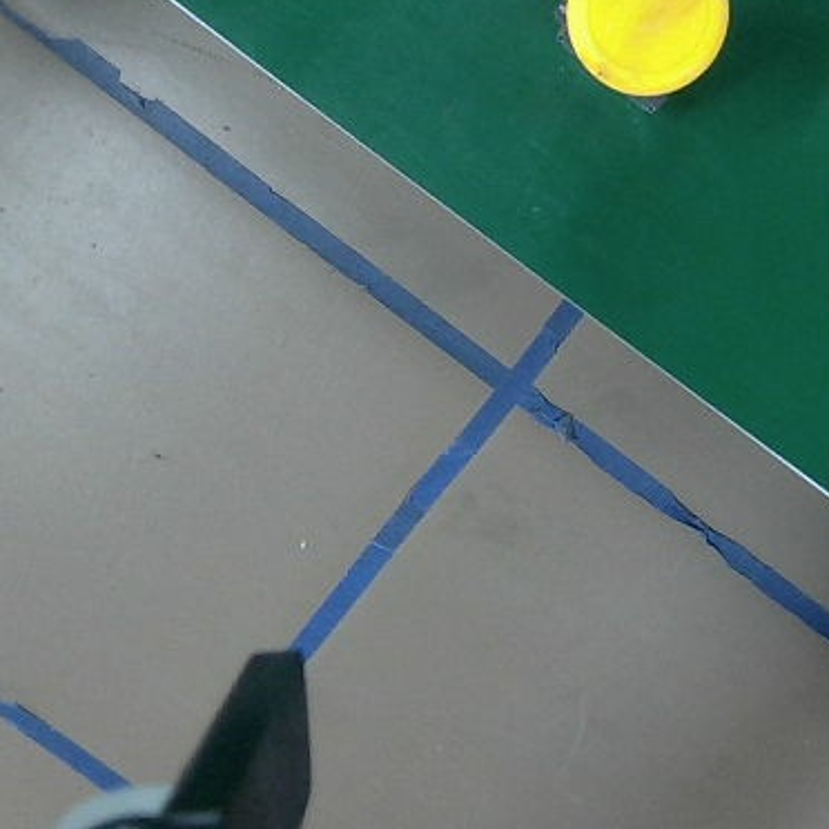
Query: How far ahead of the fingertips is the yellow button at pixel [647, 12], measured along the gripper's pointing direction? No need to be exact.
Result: 13 cm
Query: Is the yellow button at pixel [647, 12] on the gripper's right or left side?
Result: right
